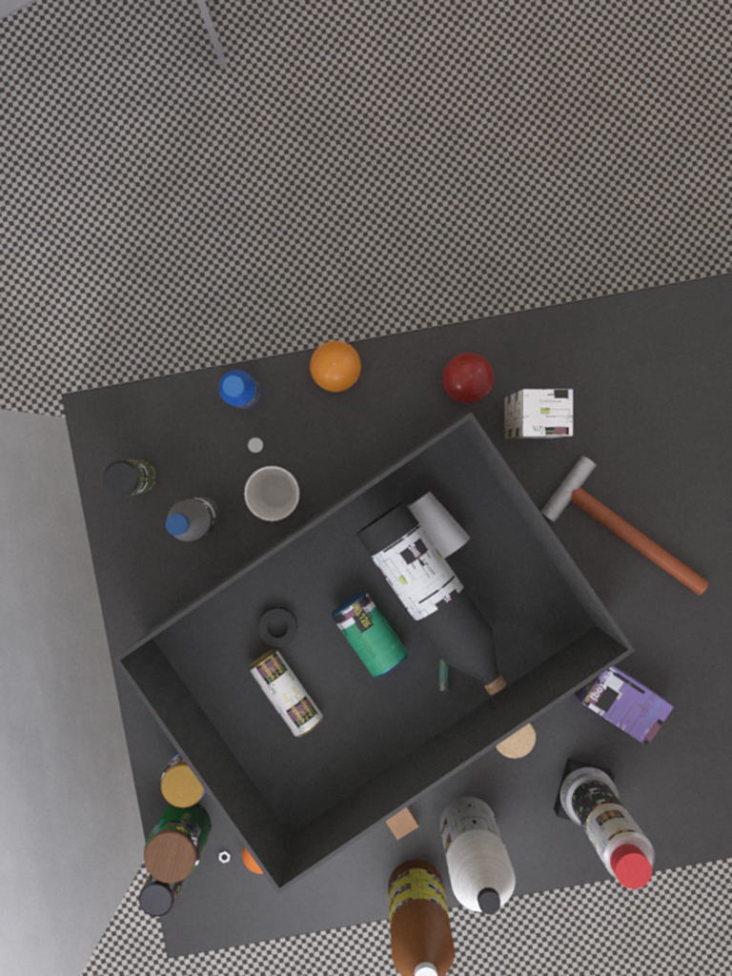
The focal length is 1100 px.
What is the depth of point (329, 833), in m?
1.625
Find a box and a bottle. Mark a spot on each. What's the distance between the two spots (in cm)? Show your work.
Box: pixel (538, 414), depth ≈ 152.7 cm
Bottle: pixel (193, 518), depth ≈ 155.8 cm
Offset in the image plane ≈ 50.5 cm
Depth offset = 155.8 − 152.7 = 3.1 cm
Straight-line distance = √(offset in the image plane² + depth offset²) = √(50.5² + 3.1²) = 50.6 cm
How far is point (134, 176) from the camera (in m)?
2.409
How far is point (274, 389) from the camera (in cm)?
173.4
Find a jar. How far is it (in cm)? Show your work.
Pixel: (177, 843)
Opposite edges: (153, 829), (201, 853)
Apparent size = √((201 − 153)² + (853 − 829)²) = 54 px
Actual size ≈ 7.9 cm
Distance = focal length × actual size ÷ apparent size = 1100 × 7.9 ÷ 54 = 160.9 cm
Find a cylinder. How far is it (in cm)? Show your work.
Pixel: (630, 866)
Opposite edges: (616, 875), (645, 857)
Apparent size = √((645 − 616)² + (875 − 857)²) = 34 px
Actual size ≈ 4.3 cm
Distance = focal length × actual size ÷ apparent size = 1100 × 4.3 ÷ 34 = 139.1 cm
